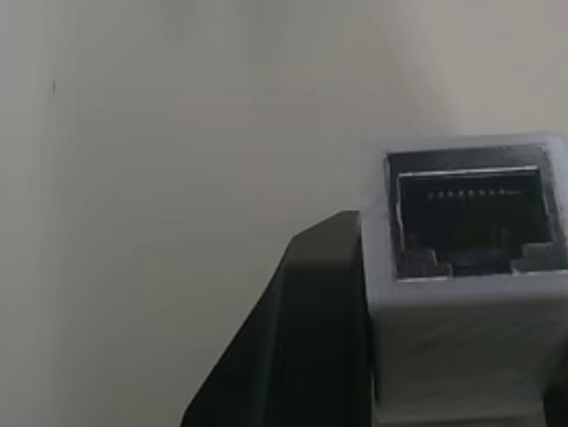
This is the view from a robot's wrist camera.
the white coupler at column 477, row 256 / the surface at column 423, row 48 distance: 0.059 m
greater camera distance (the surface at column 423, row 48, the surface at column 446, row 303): the surface at column 423, row 48
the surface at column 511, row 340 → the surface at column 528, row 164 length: 0.017 m
